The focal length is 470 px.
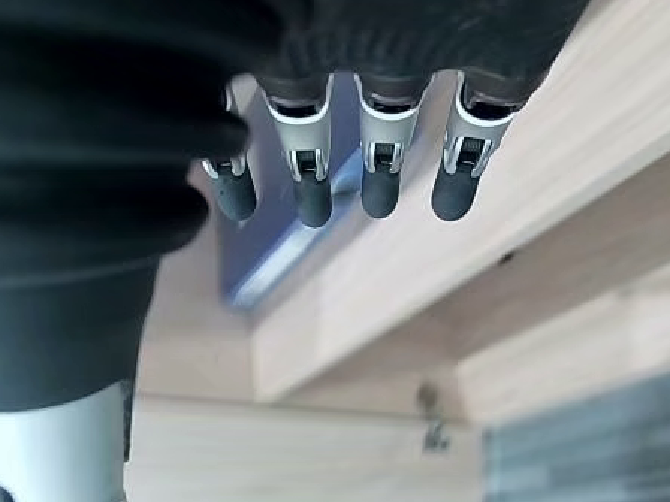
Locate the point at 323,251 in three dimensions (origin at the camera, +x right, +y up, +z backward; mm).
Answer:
(-12, -1, -490)

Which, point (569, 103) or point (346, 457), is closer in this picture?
point (569, 103)

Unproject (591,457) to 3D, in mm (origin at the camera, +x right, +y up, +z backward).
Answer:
(343, -279, -634)

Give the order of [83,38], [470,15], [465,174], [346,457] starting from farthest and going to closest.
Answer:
[346,457] > [465,174] > [470,15] > [83,38]

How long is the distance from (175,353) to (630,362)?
0.53 metres

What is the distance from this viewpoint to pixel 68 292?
0.06 m

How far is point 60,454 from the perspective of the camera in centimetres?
6.4

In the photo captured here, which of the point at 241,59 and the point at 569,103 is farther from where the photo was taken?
the point at 569,103

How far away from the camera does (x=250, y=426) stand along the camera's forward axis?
505 mm

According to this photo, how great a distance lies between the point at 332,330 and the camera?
451 millimetres

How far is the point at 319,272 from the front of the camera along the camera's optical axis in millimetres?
488

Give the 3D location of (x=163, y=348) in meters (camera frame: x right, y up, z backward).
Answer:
(-0.183, -0.104, -0.482)

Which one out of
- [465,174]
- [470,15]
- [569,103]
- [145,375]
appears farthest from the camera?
[145,375]

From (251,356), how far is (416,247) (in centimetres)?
26.1

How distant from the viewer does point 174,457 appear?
17.50 inches

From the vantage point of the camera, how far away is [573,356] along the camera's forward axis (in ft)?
2.07

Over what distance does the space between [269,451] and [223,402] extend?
0.08m

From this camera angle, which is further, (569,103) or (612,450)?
(612,450)

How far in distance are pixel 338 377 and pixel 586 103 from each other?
41.3cm

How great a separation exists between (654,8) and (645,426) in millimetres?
514

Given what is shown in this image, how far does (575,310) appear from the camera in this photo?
0.64 meters

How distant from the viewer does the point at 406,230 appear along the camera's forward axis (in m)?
0.40

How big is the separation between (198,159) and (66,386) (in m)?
0.04
